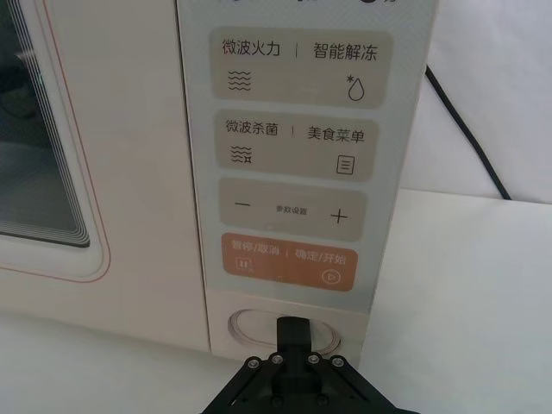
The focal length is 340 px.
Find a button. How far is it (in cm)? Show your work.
Pixel: (302, 210)
Edge pixels: (220, 201), (363, 217)
Apparent size = √((363 − 220)² + (217 − 201)²) = 144 px
Real size ≈ 5.9 cm
Distance from the camera = focal length × real size / apparent size = 340 × 5.9 / 144 = 13.9 cm
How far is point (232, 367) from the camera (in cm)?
20.3
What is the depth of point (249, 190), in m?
0.136
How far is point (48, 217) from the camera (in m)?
0.177
